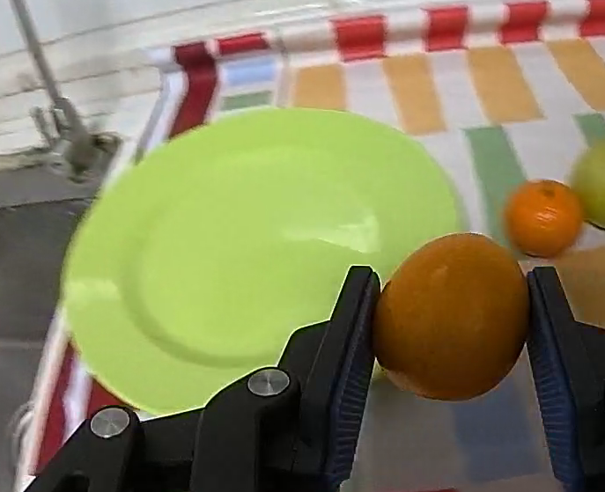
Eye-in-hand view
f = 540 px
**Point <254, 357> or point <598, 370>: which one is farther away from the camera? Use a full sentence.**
Comparing point <598, 370> and point <254, 357>, the more distant object is point <254, 357>.

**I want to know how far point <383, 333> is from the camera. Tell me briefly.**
The picture puts point <383, 333> at a depth of 4.2 in.

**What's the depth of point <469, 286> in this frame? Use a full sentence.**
Seen from the camera, point <469, 286> lies at a depth of 4.0 in.

